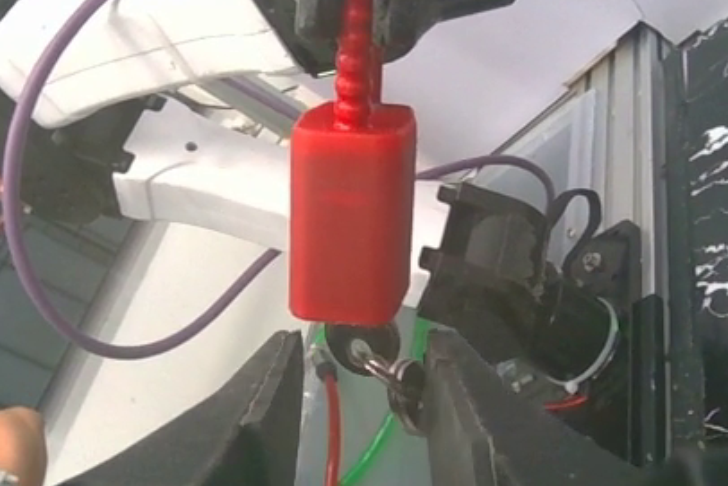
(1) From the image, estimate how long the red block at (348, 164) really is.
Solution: 3.0 centimeters
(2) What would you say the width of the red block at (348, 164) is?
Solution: 1.8 centimeters
